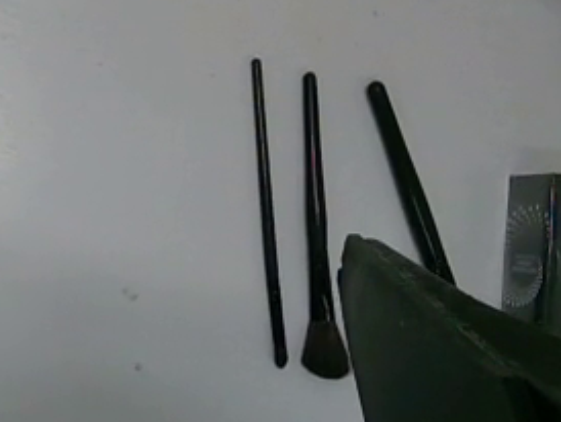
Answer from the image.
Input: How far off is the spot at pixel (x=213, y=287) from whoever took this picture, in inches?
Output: 18.0 inches
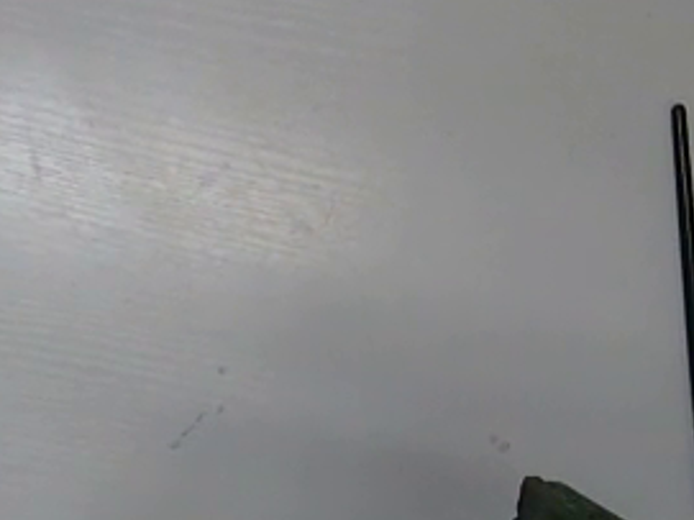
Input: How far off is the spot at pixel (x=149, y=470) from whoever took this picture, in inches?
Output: 16.1 inches
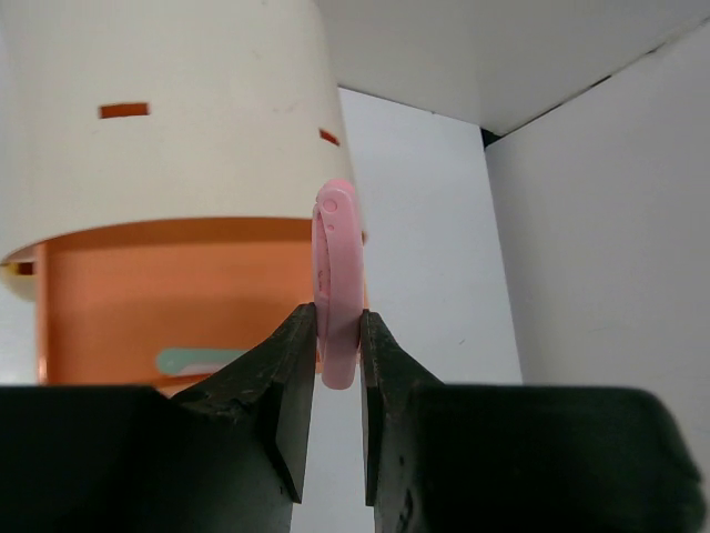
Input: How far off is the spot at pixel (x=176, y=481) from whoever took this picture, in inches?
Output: 1.6 inches
